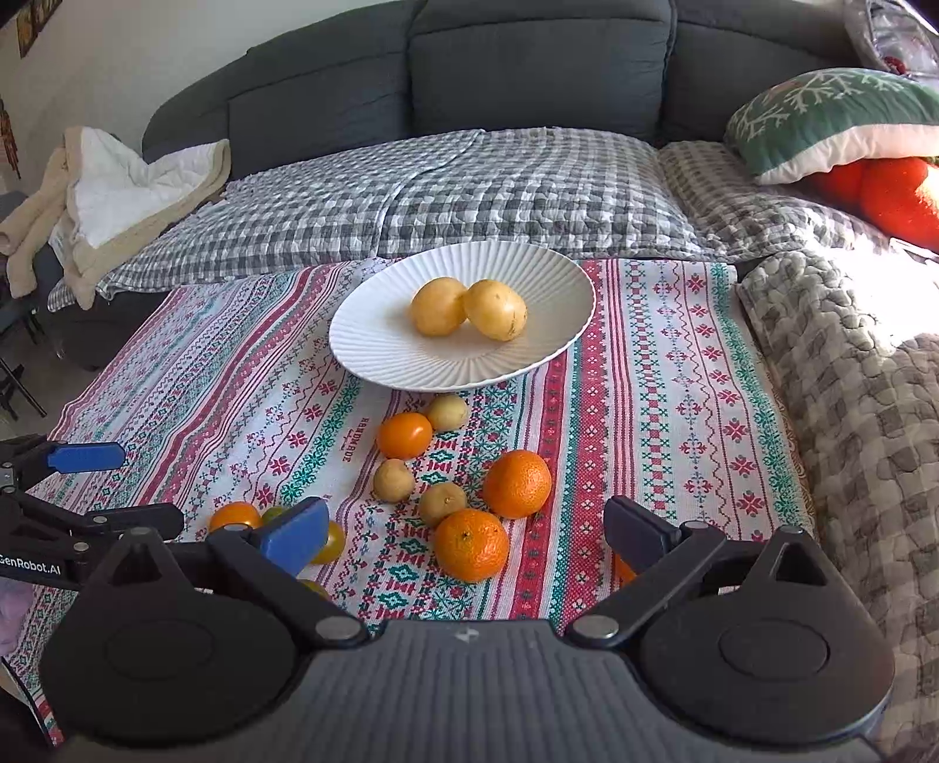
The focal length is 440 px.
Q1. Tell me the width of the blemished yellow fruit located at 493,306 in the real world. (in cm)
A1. Maybe 5.2 cm.

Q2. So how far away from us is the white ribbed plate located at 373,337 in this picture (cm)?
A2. I'd say 35.0 cm.

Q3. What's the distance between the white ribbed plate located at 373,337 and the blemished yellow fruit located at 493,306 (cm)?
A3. Roughly 10.2 cm in a straight line.

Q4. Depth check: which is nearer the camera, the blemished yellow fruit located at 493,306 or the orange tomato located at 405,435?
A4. Going with the orange tomato.

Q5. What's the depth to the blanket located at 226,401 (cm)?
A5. I'd say 35.3 cm.

